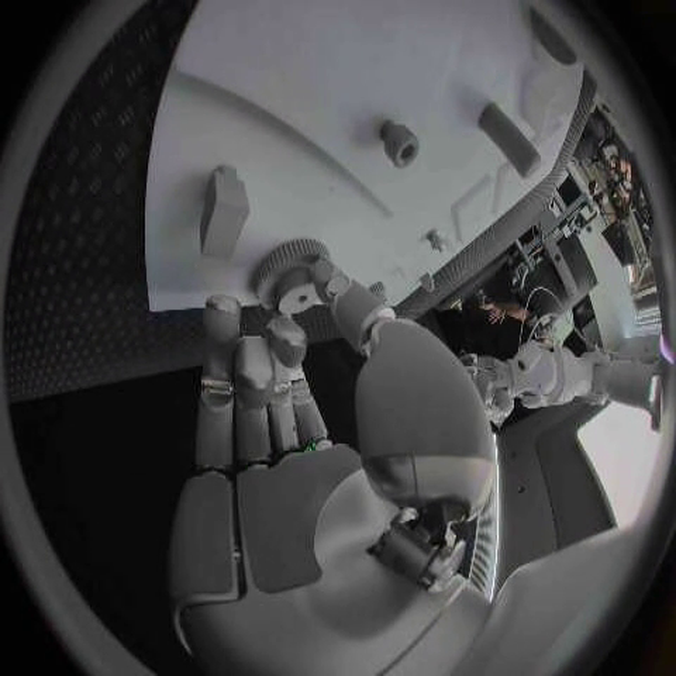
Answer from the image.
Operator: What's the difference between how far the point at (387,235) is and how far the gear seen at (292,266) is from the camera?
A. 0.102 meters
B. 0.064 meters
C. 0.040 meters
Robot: C. 0.040 meters
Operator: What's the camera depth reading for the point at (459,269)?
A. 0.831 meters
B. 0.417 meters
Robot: B. 0.417 meters
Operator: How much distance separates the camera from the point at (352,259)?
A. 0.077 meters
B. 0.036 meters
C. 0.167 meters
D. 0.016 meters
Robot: C. 0.167 meters
